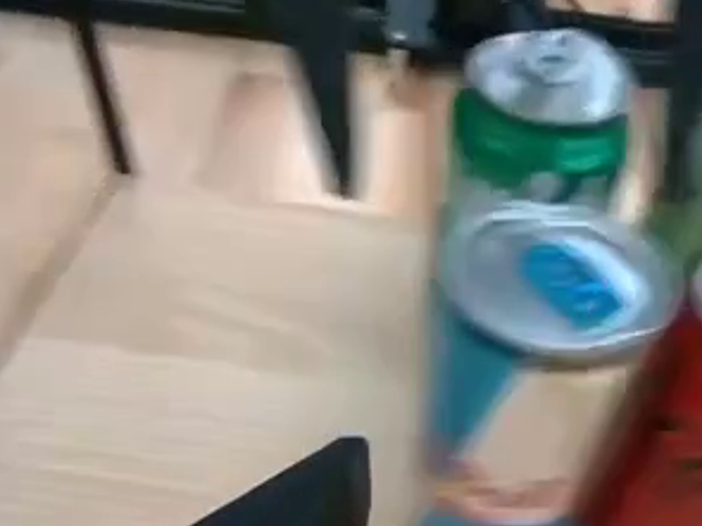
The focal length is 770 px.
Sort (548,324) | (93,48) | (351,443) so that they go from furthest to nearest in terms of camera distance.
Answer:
(93,48), (548,324), (351,443)

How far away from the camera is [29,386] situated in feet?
1.007

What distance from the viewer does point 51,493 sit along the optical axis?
0.274m

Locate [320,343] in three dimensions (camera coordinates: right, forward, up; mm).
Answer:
(-11, 323, -33)

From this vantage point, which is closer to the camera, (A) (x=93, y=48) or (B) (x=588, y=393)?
(B) (x=588, y=393)

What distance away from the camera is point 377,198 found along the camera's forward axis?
464mm

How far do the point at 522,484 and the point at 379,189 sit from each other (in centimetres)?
30.0

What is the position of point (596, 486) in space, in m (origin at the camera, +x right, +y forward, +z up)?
(0.080, 0.238, -0.073)

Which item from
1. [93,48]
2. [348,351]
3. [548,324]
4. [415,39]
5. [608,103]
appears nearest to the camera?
[548,324]

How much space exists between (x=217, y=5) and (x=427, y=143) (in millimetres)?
187

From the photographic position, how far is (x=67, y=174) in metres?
0.468

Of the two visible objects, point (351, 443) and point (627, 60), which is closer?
point (351, 443)

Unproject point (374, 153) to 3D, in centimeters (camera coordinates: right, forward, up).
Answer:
(1.7, 49.6, 6.8)

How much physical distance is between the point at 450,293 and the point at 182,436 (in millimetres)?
156

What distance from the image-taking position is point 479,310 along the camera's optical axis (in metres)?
0.163

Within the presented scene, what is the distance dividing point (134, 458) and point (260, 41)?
1.229ft

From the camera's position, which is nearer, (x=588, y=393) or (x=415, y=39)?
(x=588, y=393)

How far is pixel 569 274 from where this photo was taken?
167 millimetres

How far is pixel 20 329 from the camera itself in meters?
0.326

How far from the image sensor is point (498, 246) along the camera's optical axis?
0.564 ft

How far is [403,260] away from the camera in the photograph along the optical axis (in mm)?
358

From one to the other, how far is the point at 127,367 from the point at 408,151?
24.8cm

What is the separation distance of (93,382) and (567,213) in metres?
0.201
